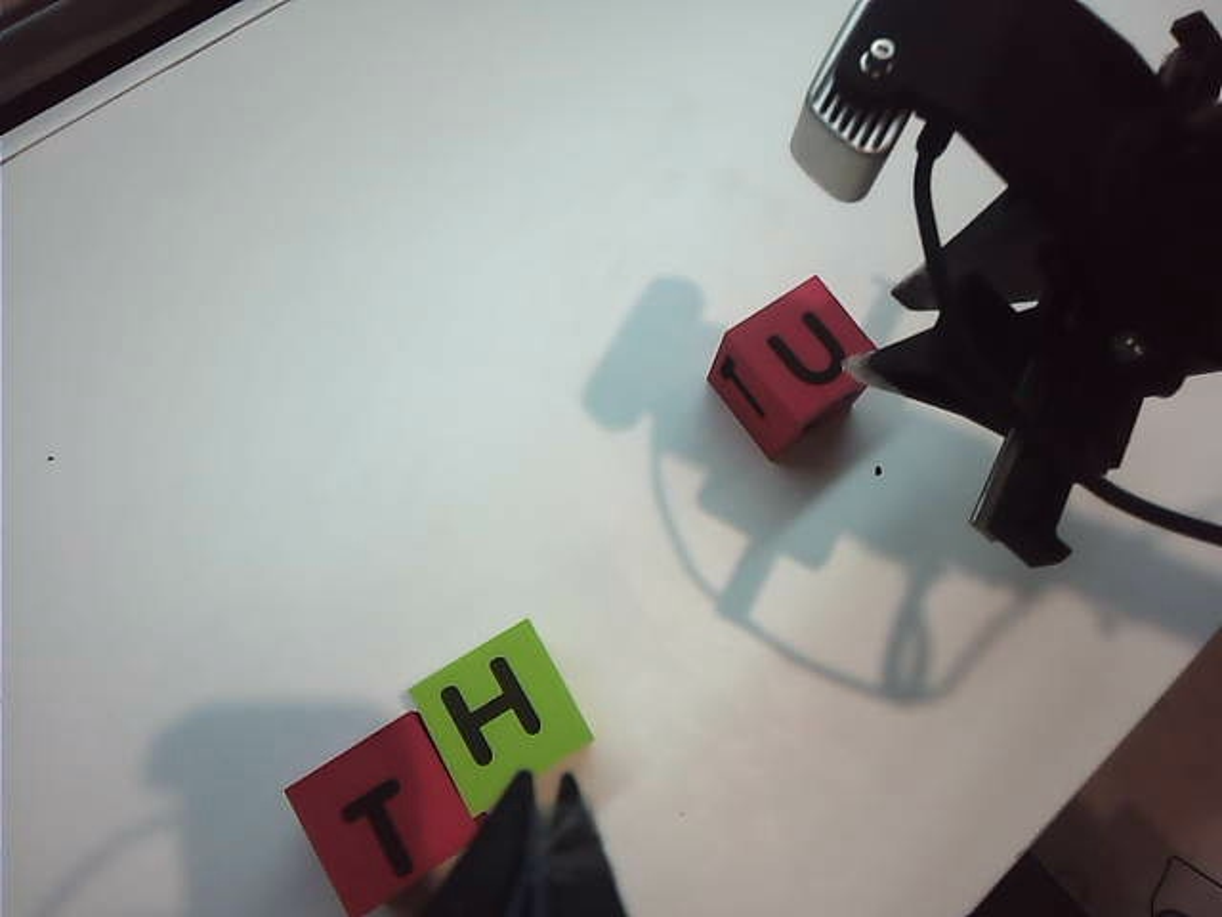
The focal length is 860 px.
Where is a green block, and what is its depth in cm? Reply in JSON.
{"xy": [499, 711], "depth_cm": 31.9}
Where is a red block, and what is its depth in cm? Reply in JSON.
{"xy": [778, 377], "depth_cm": 36.7}
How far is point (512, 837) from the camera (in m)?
0.085
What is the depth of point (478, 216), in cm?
44.0
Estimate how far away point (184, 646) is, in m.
0.367
